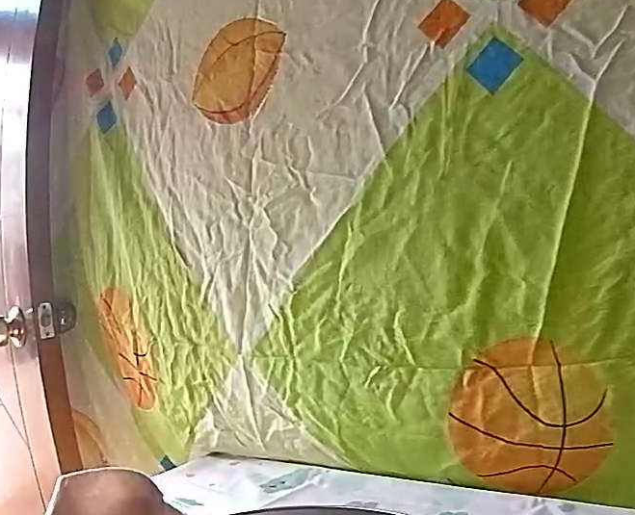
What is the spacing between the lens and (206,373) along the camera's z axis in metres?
0.684

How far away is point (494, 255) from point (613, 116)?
0.469ft

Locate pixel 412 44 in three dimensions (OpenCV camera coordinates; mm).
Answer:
(70, -190, 495)

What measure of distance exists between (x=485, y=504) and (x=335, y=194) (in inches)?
12.15

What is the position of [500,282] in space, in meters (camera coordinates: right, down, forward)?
(0.142, 0.018, 0.448)

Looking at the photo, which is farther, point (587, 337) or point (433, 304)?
point (433, 304)

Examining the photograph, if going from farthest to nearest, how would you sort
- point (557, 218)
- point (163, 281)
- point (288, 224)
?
point (163, 281) → point (288, 224) → point (557, 218)

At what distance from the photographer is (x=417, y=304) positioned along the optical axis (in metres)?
0.495

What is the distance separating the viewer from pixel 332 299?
1.820ft

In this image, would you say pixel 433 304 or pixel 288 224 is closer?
pixel 433 304

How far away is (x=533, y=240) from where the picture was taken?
42.9 centimetres

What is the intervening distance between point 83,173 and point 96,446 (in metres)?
0.442

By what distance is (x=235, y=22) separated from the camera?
0.637 metres

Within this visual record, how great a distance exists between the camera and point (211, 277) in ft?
2.169

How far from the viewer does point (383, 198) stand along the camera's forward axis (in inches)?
20.25

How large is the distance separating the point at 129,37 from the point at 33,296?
395 mm

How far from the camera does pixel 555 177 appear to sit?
0.418m

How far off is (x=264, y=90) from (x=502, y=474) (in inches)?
17.54

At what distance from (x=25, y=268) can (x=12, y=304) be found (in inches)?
3.28

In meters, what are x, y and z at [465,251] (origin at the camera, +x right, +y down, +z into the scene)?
(0.117, -0.006, 0.466)

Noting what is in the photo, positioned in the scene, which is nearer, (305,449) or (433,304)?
(433,304)

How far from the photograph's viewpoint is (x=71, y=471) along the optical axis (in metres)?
0.853

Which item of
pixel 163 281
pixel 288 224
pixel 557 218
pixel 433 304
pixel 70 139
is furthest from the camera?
pixel 70 139
